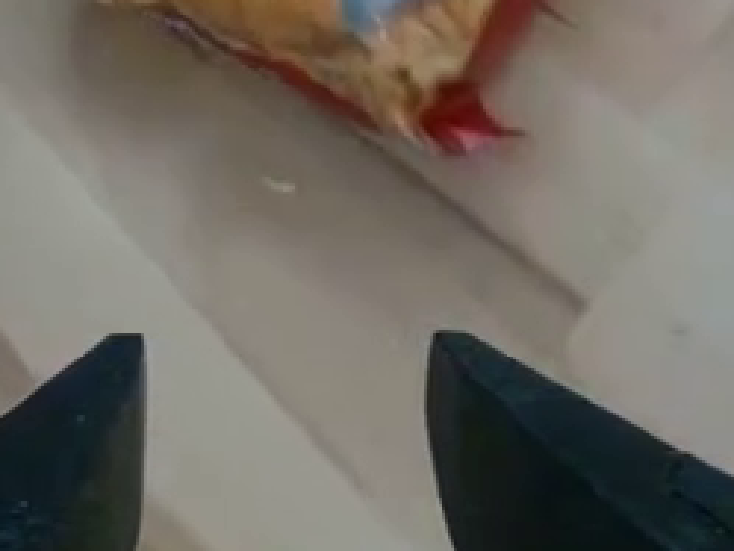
**Question:** Tell me the distance between the camera and the spot at pixel (x=708, y=148). Report lengths in cm.
**Answer:** Around 17.2cm.

**Question:** How far is the spot at pixel (x=4, y=163) from where the picture was taken, in cm?
**Answer:** Around 24.4cm.

**Question:** I'd like the distance from the camera to the spot at pixel (x=411, y=148). Report lengths in cm.
**Answer:** Around 19.5cm.

